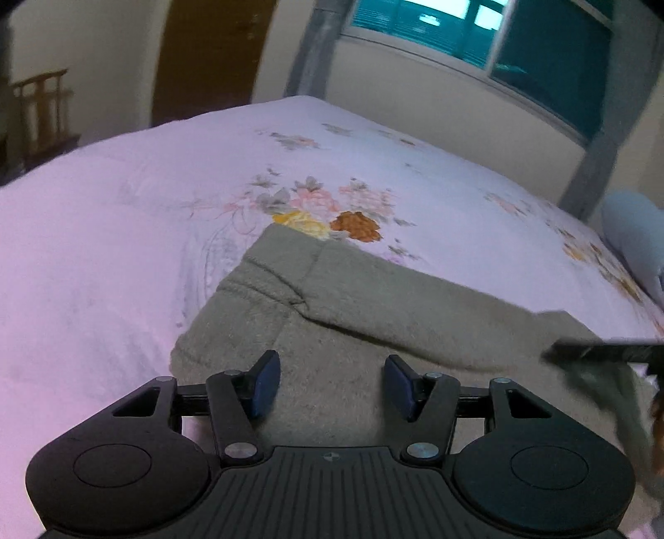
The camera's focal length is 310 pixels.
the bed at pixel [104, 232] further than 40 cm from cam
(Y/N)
N

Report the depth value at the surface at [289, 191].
Looks like 38 cm.

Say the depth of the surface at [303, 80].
Its depth is about 134 cm.

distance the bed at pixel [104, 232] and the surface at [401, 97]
About 166 cm.

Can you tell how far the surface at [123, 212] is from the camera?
It's 24 cm away.

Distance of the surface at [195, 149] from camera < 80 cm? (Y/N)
Y

